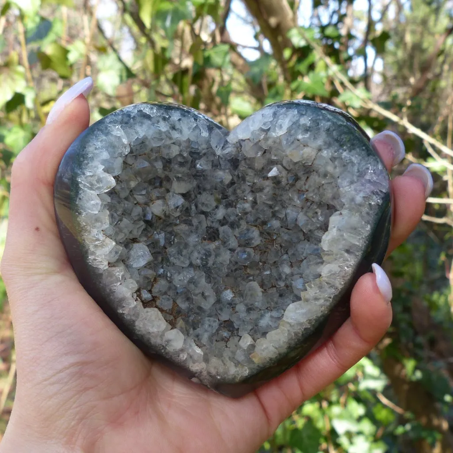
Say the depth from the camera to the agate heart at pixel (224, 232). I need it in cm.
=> about 21.6 cm
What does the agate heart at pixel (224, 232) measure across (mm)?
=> about 107 mm
